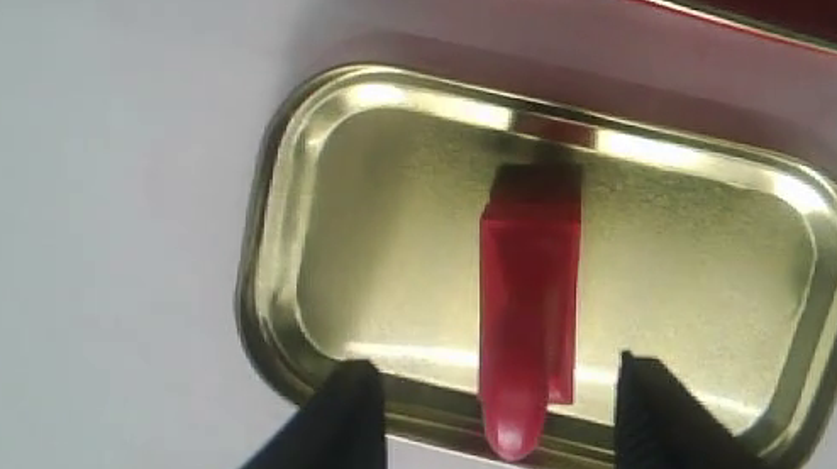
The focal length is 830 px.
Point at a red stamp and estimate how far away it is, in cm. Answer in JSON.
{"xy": [532, 275], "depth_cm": 16.7}
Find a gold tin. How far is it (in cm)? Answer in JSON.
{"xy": [266, 256], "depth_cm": 19.4}
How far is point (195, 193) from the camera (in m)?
0.20
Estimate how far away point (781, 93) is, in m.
0.18
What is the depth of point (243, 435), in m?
0.22
